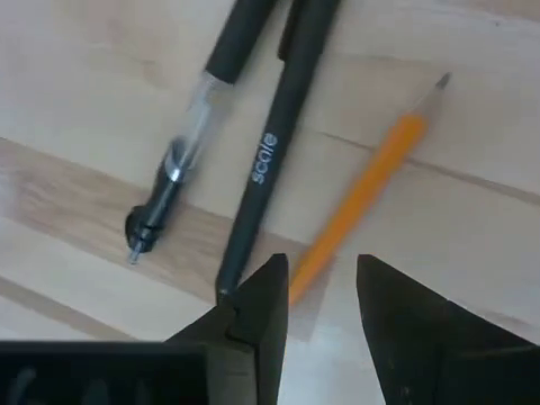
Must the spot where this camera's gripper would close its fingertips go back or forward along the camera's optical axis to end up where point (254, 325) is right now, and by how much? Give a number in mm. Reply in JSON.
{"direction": "back", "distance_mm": 45}

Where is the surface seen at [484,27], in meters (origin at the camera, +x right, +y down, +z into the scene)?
(0.059, -0.048, 0.096)

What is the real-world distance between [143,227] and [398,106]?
10.9cm

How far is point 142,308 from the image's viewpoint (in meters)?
0.188

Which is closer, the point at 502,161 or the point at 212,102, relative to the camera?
the point at 502,161

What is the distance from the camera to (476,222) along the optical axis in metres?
0.115

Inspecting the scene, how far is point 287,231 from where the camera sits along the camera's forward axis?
14.1cm

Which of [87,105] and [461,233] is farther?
[87,105]

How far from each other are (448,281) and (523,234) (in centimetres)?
2.9

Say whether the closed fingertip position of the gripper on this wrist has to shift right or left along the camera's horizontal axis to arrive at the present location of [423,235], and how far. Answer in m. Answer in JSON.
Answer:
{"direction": "right", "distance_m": 0.037}

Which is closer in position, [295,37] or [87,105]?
[295,37]

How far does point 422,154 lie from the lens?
11.4cm

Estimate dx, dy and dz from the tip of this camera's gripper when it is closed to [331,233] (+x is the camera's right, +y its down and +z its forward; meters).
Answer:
(0.006, -0.008, 0.022)

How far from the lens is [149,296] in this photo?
18.3 cm

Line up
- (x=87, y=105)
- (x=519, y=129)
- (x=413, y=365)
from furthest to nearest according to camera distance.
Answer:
1. (x=87, y=105)
2. (x=519, y=129)
3. (x=413, y=365)

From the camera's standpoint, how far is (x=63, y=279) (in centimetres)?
20.3

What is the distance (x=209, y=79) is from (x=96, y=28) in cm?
5.3

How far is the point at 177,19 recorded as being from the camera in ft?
0.417

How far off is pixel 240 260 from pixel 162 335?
77 millimetres

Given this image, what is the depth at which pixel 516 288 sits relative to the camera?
11.8cm

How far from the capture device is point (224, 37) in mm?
114

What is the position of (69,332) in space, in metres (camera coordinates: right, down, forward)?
(-0.118, 0.077, 0.220)

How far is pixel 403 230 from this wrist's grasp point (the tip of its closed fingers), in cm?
3.6

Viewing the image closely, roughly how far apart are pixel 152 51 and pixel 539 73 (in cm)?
12.4

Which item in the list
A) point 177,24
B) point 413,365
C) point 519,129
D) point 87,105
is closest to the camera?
point 413,365

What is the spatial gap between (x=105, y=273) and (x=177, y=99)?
0.102 metres

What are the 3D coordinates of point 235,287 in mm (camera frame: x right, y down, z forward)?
(-14, 36, 155)
